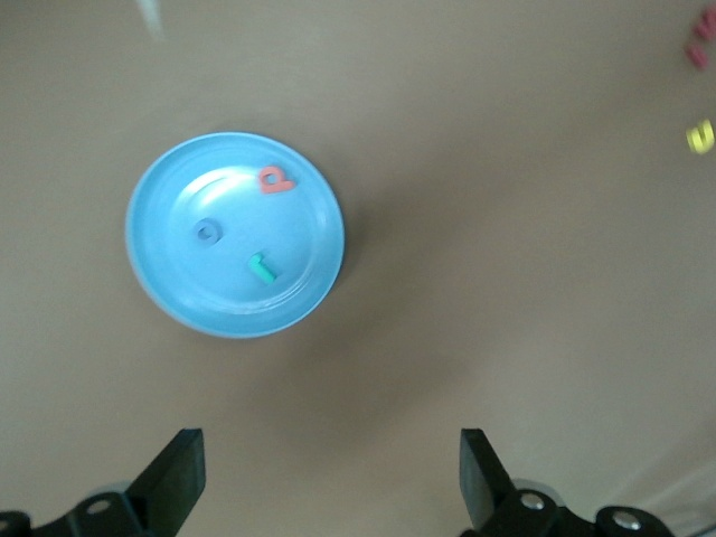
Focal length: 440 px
How far is pixel (331, 95) from me, looking through this camera, in inches? Number only.
16
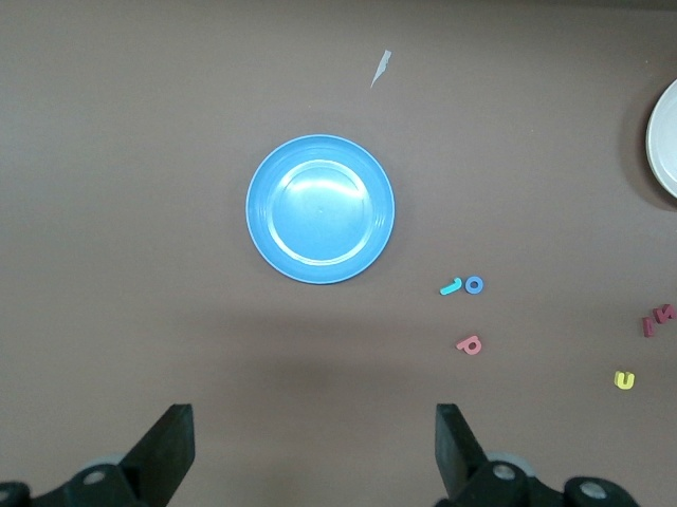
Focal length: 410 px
How far is pixel (248, 228) from me, looking through this camera, in inches? Number only.
22
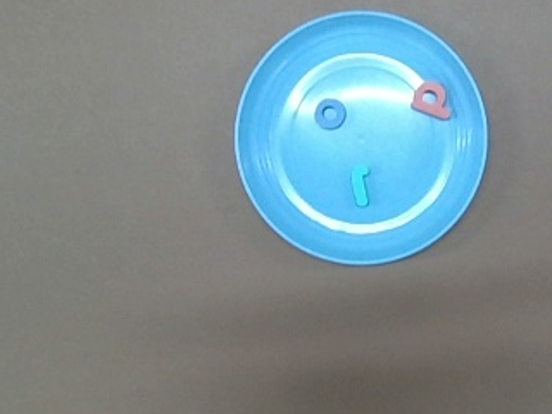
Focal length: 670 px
How far is pixel (363, 54) from me, looking through this camera, in inches? Number only.
21
